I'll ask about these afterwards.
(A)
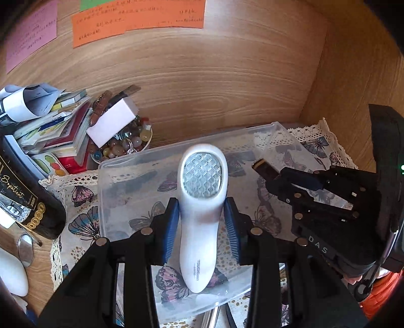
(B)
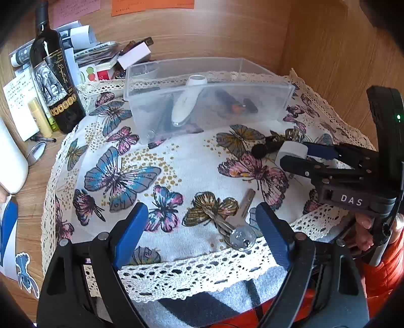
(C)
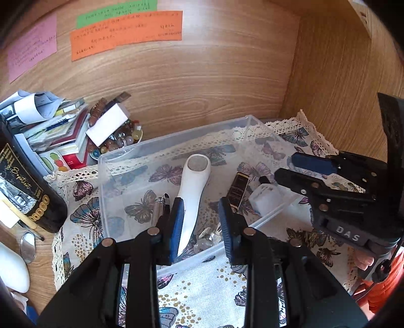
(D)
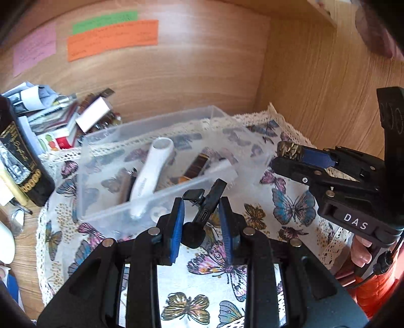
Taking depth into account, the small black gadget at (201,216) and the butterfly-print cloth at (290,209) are 18.7 centimeters apart.
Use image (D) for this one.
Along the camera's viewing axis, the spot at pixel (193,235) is 9.8 centimeters out.
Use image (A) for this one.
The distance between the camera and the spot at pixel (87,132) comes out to 16.6 centimeters.
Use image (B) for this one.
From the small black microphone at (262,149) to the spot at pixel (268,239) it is 12.8 centimeters.
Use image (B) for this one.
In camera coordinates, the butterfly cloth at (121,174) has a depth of 16.4 centimeters.
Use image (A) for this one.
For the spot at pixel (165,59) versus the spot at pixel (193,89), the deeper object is the spot at pixel (193,89).
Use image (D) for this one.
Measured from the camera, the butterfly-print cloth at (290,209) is 22.0 centimeters away.
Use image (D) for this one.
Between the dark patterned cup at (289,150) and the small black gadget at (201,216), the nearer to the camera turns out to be the small black gadget.
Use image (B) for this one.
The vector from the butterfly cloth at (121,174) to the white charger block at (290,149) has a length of 20.5 centimeters.
